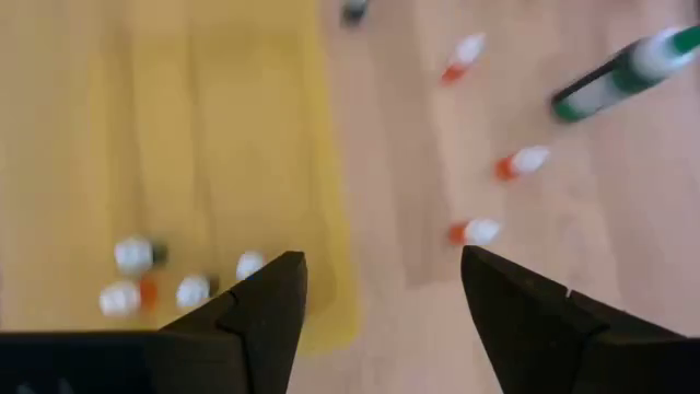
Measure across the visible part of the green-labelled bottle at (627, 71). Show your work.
Real size: about 3.2 cm
Edges: (618, 52), (638, 92)
Size in the image = sqrt((638 - 618)^2 + (92 - 52)^2) = 45 px
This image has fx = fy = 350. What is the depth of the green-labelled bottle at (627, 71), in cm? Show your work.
Distance = focal length * real size / size in the image = 350 * 3.2 / 45 = 24.9 cm
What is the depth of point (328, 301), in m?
0.261
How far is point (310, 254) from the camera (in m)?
0.264
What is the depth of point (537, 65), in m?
0.320
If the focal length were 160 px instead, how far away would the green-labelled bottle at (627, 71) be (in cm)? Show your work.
Distance = focal length * real size / size in the image = 160 * 3.2 / 45 = 11.4 cm
